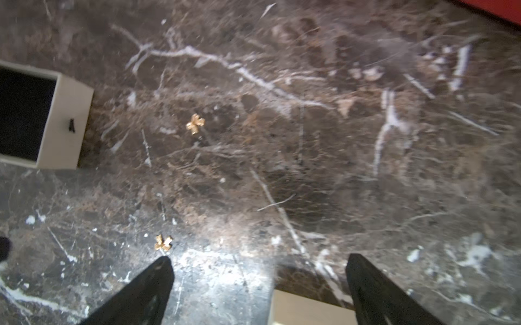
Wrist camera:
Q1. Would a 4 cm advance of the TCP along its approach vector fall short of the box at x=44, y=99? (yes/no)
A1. yes

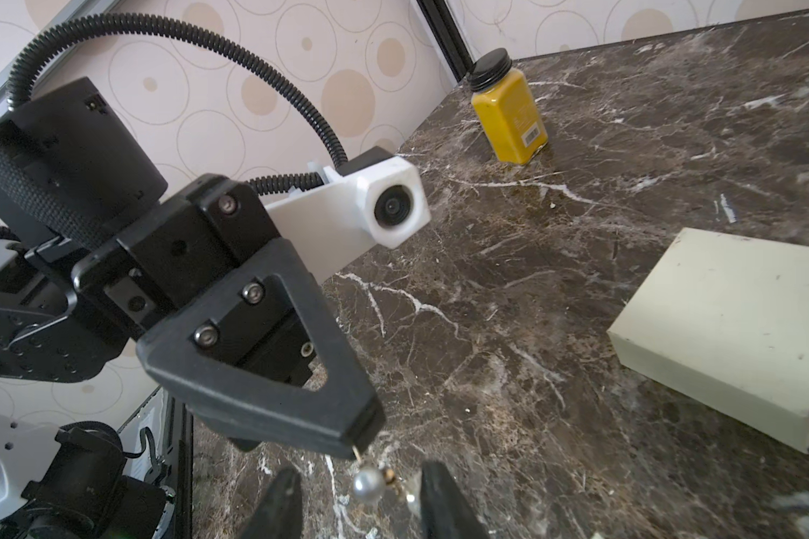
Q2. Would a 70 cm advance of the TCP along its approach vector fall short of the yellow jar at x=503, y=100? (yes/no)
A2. no

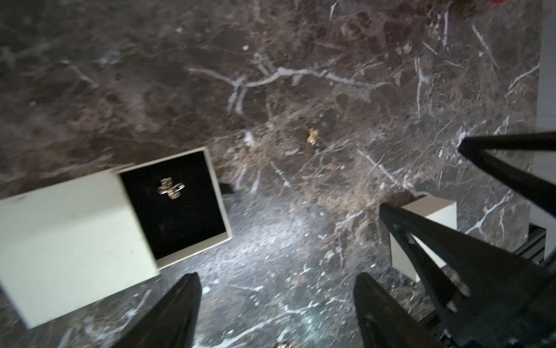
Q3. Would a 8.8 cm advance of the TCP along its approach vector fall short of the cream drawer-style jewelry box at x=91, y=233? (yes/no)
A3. no

